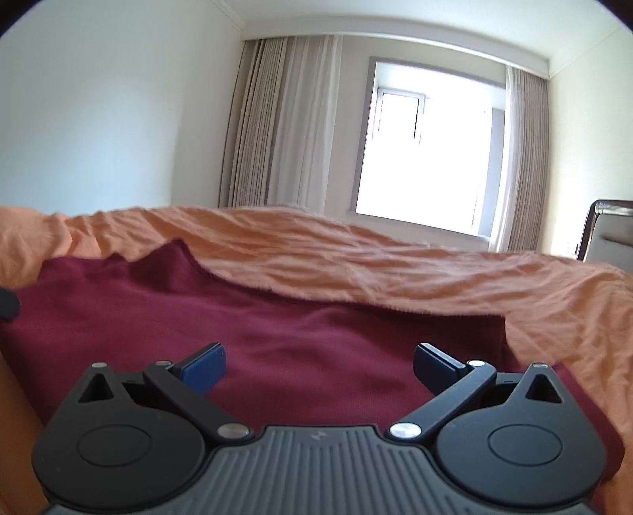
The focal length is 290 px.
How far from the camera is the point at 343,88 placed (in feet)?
8.274

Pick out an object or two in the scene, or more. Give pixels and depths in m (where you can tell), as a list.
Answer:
- bright window (427, 150)
- flat maroon cloth (276, 329): 0.251 m

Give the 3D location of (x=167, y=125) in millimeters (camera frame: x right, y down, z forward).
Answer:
(-1205, -1209, 1892)

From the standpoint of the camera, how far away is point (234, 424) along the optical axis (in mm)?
61

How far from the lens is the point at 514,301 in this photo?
43.8cm

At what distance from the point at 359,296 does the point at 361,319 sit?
0.359 feet

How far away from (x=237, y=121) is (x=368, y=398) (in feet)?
10.422

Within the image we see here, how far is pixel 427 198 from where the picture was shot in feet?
9.921

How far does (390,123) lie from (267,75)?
148.5 centimetres

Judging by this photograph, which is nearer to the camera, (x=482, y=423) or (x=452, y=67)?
(x=482, y=423)

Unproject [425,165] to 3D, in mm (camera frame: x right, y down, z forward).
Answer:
(1197, -1250, 2972)

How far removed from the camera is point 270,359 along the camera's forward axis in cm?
21.1

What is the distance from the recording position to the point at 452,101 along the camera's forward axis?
278.3 centimetres

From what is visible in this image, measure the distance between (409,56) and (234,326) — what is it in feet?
10.585

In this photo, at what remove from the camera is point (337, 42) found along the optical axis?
2301 mm

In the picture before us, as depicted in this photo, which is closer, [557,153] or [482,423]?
[482,423]

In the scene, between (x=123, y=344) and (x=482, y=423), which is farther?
(x=123, y=344)

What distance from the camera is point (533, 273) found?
61.9cm
